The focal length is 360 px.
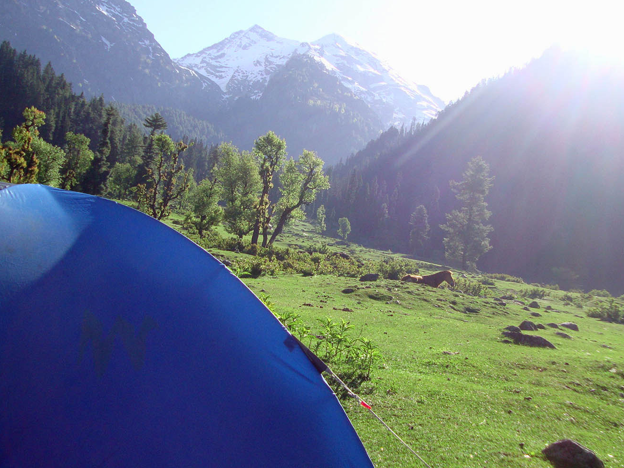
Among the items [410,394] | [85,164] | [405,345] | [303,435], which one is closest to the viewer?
[303,435]

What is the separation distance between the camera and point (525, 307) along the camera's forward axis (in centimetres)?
2285

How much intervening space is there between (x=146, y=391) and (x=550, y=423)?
6.69 metres

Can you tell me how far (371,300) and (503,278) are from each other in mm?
39222

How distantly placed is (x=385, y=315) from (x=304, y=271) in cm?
1200

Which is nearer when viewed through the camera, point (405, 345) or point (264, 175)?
point (405, 345)

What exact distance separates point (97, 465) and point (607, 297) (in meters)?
49.3

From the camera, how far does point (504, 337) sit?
12627 mm

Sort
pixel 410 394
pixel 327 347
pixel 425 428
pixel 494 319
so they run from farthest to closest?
pixel 494 319, pixel 327 347, pixel 410 394, pixel 425 428

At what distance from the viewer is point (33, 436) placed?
331cm

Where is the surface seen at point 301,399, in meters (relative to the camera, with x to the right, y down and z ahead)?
(-0.08, 1.65, 3.66)

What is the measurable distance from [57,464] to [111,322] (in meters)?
1.18

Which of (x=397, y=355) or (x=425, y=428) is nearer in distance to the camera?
(x=425, y=428)

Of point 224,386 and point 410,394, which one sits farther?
point 410,394

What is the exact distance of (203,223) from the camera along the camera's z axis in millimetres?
33943

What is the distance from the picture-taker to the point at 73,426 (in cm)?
338

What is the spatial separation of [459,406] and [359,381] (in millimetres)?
1976

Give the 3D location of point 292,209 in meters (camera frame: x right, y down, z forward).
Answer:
(-1.53, -2.35, 34.71)

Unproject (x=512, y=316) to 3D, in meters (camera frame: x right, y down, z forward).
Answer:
(11.04, 4.51, 18.64)

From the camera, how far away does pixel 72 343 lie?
3.71 m

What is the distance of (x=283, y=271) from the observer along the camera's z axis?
26027 millimetres

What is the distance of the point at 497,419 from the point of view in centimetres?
616

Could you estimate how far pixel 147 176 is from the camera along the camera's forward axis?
32.6m
